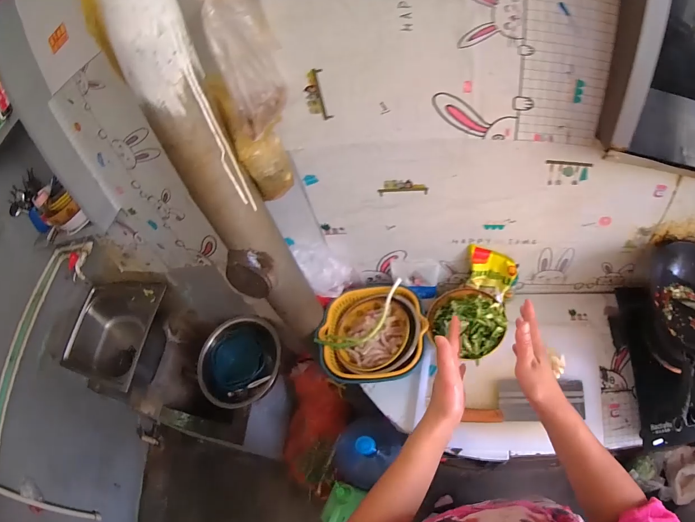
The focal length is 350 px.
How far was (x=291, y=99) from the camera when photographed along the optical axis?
21.25 inches

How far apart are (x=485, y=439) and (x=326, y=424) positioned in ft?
2.38

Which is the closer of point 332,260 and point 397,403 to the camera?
point 397,403

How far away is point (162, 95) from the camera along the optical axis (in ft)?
1.20

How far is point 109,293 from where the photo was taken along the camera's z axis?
1.27 m

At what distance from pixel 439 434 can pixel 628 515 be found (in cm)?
24.9

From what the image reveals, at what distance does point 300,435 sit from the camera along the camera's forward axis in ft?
3.83

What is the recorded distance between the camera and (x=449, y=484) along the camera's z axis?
1111 millimetres

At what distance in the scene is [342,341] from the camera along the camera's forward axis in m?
0.82

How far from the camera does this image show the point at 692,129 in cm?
99.7

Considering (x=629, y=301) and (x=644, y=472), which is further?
(x=644, y=472)

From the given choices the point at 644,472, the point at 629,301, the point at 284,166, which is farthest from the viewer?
the point at 644,472

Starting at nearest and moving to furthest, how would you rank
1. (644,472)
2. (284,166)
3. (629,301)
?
(284,166) < (629,301) < (644,472)

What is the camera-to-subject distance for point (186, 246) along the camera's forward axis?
37.86 inches

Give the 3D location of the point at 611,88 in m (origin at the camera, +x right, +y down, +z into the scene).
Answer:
(0.379, -0.278, 0.360)

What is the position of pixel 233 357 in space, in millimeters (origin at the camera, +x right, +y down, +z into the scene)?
(-435, 345, 1214)

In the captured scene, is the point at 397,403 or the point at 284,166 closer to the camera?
the point at 284,166

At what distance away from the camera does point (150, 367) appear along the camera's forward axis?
1.10m

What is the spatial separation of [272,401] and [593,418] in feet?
3.50

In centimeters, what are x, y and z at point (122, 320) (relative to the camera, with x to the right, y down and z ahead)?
(-95.0, 21.4, 120.2)

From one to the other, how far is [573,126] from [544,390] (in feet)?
1.42

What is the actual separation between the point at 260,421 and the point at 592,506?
1119mm

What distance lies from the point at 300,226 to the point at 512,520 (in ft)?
2.32
